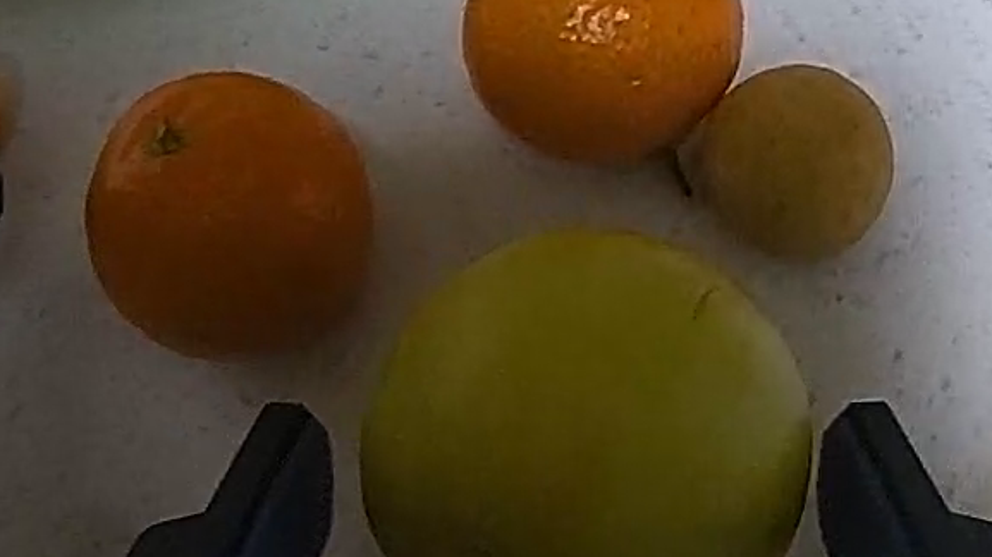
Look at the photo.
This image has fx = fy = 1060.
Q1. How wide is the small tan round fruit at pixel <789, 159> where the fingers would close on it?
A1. 1.1 inches

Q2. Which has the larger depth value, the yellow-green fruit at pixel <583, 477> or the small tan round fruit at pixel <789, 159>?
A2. the small tan round fruit

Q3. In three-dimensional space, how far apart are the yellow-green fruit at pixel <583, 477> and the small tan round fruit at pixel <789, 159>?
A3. 2.4 inches

